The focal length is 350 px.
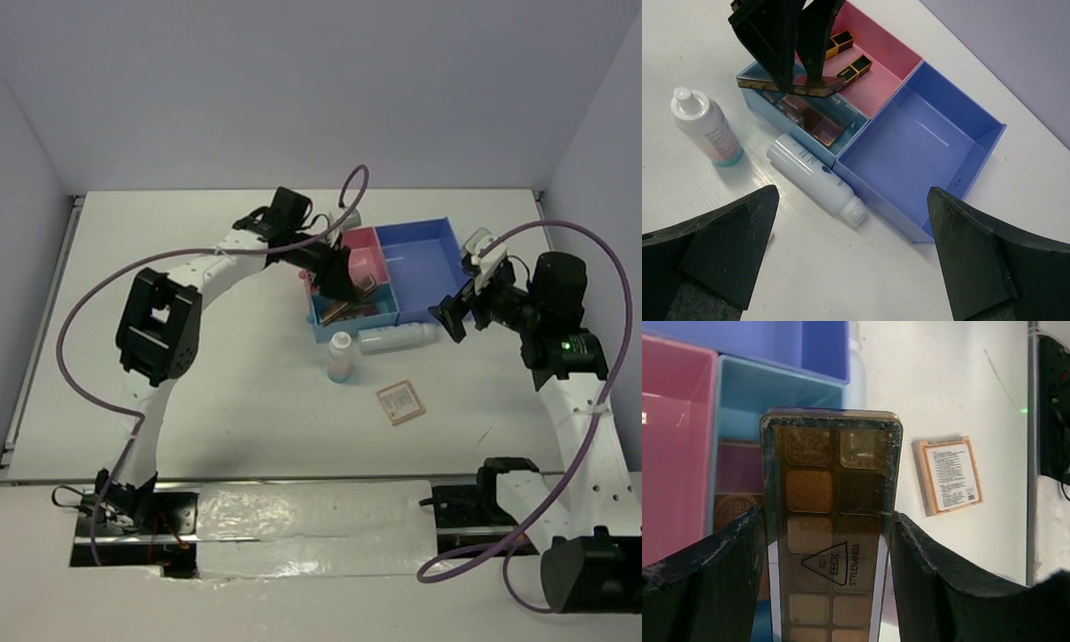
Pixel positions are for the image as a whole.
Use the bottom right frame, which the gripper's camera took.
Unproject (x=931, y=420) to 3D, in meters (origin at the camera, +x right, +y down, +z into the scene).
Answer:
(0.075, -0.060, 0.349)

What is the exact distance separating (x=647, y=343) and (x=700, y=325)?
9.0 centimetres

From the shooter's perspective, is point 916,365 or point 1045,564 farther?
point 1045,564

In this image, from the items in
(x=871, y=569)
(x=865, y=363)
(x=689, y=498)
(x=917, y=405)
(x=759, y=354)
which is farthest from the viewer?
(x=917, y=405)

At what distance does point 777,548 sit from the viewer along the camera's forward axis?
0.457 ft

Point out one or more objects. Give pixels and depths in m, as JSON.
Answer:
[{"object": "long brown palette", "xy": [829, 538], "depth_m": 0.138}]

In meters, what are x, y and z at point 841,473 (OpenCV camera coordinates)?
(-0.005, -0.003, 0.127)

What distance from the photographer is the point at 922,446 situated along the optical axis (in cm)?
33.0

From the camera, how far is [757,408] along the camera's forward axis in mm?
237

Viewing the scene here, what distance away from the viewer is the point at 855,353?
308mm

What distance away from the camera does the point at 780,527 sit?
13.6cm

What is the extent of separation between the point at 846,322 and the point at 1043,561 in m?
0.349

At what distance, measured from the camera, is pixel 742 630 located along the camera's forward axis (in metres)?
0.112

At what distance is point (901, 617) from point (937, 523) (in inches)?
8.74

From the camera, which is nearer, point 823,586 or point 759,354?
point 823,586

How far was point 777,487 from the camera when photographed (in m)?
0.129

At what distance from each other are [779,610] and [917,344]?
297 millimetres

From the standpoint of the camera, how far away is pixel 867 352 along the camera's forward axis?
316mm
